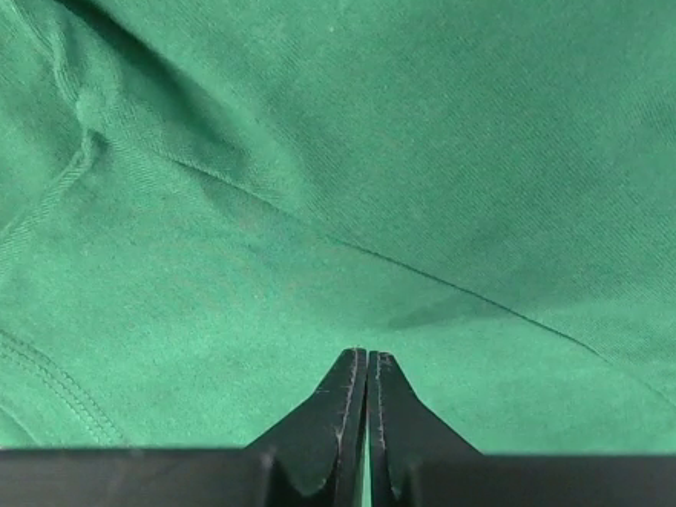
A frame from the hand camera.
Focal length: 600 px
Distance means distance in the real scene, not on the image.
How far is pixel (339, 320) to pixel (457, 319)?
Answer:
3.3 centimeters.
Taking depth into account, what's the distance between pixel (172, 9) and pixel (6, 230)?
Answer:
7.2 centimeters.
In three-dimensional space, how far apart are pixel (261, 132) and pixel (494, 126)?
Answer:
5.3 centimeters.
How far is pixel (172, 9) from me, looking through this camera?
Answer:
12.7 centimeters.
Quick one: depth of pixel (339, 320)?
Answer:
16.6 centimeters.
